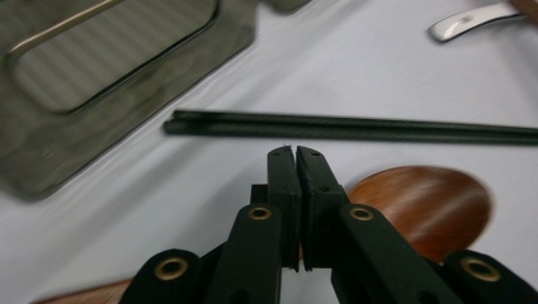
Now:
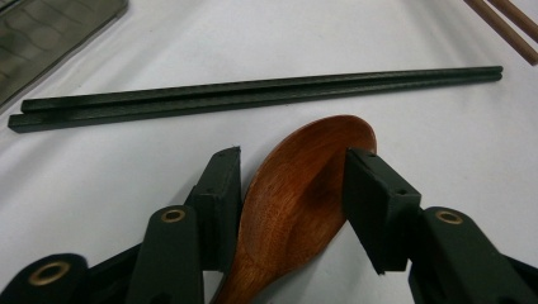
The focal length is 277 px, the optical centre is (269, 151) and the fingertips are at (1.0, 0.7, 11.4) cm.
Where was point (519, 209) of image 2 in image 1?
out of view
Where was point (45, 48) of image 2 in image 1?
[193, 67]
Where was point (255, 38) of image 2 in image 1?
[363, 79]
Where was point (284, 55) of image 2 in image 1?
[390, 97]
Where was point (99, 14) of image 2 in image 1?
[236, 44]
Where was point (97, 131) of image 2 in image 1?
[227, 142]
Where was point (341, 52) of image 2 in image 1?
[443, 101]
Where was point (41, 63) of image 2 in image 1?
[188, 79]
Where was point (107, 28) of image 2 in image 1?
[237, 55]
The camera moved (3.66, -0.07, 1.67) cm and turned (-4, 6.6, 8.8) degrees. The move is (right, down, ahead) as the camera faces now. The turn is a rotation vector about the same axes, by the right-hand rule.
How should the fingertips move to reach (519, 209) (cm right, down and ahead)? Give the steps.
Match in image 1: out of view, so can't triangulate
Estimated depth ≈ 12.4 cm
Right of the camera ≈ 11.4 cm
Down from the camera ≈ 2.6 cm
From the fingertips = (right, down, depth) - fingertips = (11.4, 2.6, 12.4) - (1.0, 0.7, 11.4) = (10.4, 1.9, 1.0) cm
Between the fingers? no
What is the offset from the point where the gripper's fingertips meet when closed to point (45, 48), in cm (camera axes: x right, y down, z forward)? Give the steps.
Match in image 1: (193, 67)
Lens distortion: small
Without the rotation = (193, 67) rotated by (4, -6.6, -8.8) degrees = (141, 57)
Parallax in x = 141 - 45 = 96 px
Pixels from centre = 141 - 269 = -128 px
Depth = (focal length × move right - pixels from centre × move ahead) / parallax = (277 × 3.66 - (-128) × 1.67) / 96 = (1013.82 - (-213.76)) / 96 = 1227.58 / 96 = 12.8 cm
Right of the camera ≈ -10.5 cm
Down from the camera ≈ -4.8 cm
From the fingertips = (right, down, depth) - fingertips = (-10.5, -4.8, 12.8) - (1.0, 0.7, 11.4) = (-11.5, -5.5, 1.4) cm
Between the fingers? no
